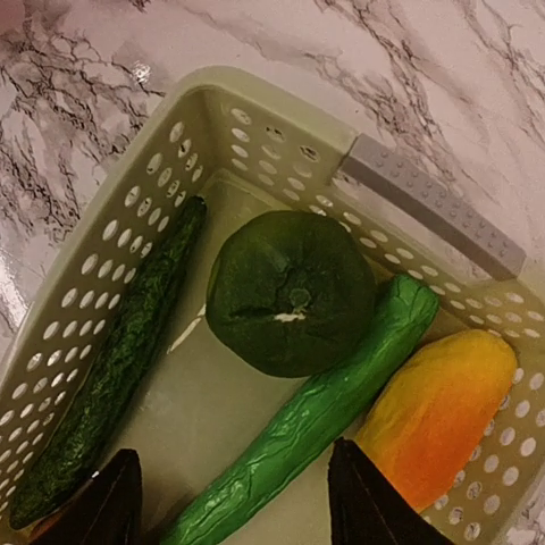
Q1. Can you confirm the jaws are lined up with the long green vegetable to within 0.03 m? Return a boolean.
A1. false

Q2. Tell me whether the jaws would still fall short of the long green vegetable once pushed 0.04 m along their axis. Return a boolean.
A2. true

